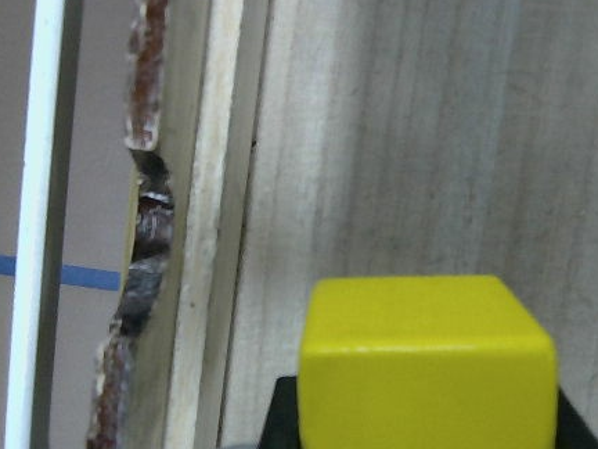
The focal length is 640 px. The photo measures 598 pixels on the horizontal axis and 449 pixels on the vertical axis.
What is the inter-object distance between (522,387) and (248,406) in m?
0.118

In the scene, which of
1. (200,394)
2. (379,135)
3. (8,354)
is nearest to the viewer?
(200,394)

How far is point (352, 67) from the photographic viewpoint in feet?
0.647

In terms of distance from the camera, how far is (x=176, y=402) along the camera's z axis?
17.7 cm

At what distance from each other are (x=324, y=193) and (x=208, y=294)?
0.172ft

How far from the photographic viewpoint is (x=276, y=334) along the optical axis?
0.213 meters

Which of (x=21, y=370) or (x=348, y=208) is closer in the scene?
(x=21, y=370)

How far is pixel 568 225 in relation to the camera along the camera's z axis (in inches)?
7.83

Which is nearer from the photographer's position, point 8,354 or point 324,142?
point 324,142

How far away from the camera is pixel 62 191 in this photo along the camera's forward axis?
180mm

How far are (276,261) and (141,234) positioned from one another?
58 millimetres

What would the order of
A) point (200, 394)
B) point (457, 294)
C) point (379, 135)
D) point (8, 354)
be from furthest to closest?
point (8, 354), point (379, 135), point (200, 394), point (457, 294)

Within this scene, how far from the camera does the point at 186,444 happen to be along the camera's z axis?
0.590 feet

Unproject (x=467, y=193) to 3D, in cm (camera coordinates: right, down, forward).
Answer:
(5.3, -1.0, 20.0)

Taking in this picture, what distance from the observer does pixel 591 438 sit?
123 millimetres

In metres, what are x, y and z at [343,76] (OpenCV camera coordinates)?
(0.014, -0.046, 0.198)

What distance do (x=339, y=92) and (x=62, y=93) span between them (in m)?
0.079

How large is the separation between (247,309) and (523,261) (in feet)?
0.298

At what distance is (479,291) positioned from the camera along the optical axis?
5.73 inches

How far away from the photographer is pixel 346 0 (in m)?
0.194

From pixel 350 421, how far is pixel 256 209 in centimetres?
9.7

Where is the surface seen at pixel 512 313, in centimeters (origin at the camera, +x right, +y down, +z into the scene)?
(4.5, 1.9, 13.2)

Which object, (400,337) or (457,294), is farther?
(457,294)
